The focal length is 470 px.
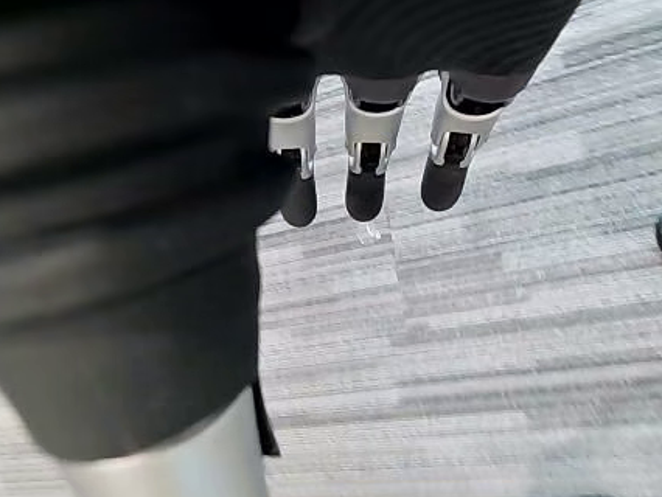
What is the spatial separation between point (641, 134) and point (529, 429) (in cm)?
35.2

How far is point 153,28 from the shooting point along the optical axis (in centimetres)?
4.4

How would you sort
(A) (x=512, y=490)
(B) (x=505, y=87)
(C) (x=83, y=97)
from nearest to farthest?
(C) (x=83, y=97)
(B) (x=505, y=87)
(A) (x=512, y=490)

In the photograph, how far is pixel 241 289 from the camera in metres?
0.067

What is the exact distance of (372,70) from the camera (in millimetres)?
85

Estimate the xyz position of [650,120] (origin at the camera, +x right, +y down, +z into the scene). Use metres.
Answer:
(0.353, -0.142, 0.519)

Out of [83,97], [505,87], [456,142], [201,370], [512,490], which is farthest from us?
[512,490]

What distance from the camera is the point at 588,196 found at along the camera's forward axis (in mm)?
533

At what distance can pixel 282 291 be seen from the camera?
644 mm

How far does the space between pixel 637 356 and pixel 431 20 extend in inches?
21.70

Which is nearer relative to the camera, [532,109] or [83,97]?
[83,97]

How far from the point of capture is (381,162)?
16.7 cm

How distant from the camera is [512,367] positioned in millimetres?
539

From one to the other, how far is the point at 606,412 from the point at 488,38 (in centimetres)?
54.7

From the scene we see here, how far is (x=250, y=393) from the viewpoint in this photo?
0.075 m

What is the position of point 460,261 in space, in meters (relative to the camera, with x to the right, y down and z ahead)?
(0.158, 0.016, 0.568)

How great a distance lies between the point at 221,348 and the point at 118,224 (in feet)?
0.078

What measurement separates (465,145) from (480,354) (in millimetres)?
454

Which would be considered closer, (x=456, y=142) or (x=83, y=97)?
(x=83, y=97)

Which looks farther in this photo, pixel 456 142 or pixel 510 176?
pixel 510 176

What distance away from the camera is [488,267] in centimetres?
55.8

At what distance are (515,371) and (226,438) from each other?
531mm

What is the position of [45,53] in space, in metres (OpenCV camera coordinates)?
(-0.026, -0.018, 0.042)
